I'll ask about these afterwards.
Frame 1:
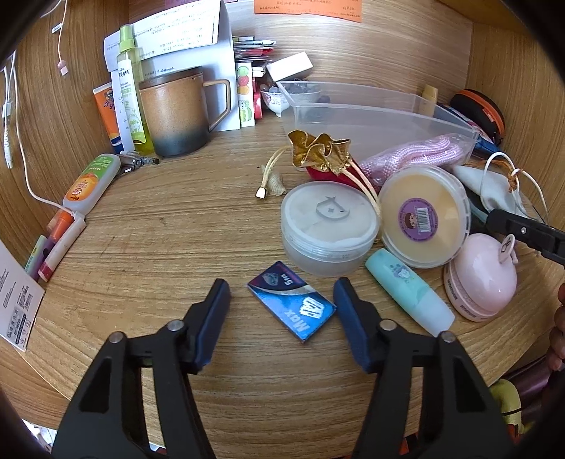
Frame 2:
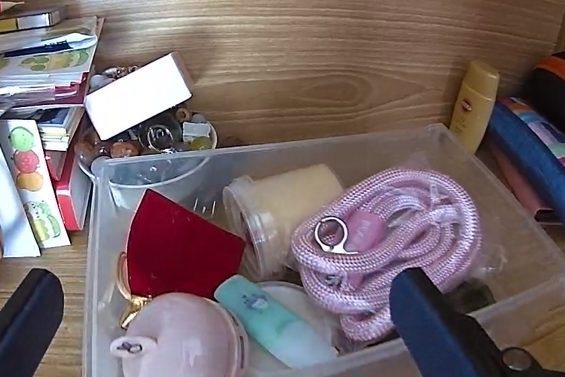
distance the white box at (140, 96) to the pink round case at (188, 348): 6.8 in.
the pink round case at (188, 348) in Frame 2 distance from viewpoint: 6.6 in.
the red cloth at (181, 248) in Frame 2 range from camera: 9.7 in.
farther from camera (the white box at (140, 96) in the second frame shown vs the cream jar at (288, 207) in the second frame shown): The white box.
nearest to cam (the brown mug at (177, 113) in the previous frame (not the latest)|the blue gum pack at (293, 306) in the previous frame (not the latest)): The blue gum pack.
